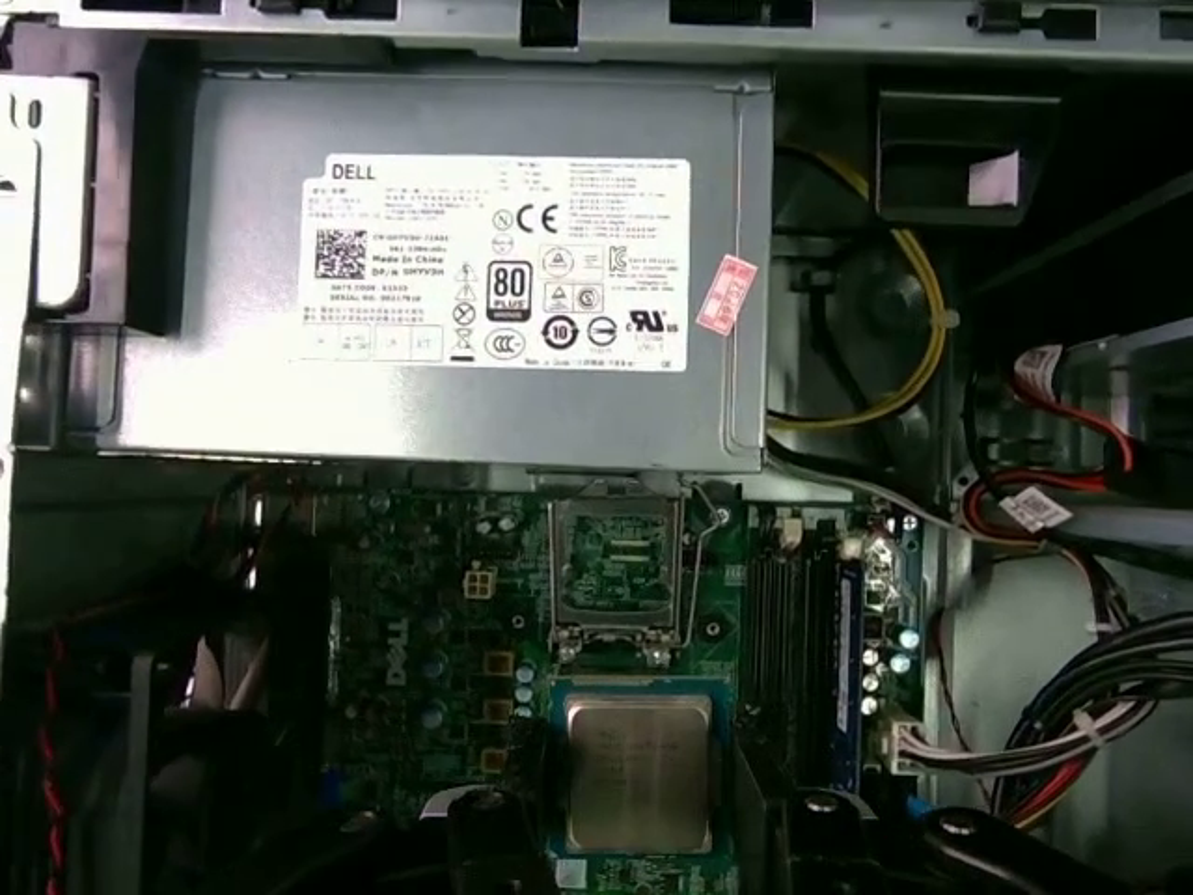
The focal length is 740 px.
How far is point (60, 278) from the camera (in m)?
0.135
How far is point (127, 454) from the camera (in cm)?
14.9
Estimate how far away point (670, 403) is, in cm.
14.5
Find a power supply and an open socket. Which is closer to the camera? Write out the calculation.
Power supply: pixel (245, 224), depth ≈ 14.7 cm
Open socket: pixel (616, 562), depth ≈ 28.5 cm
Comparison: 14.7 < 28.5
Closer: power supply
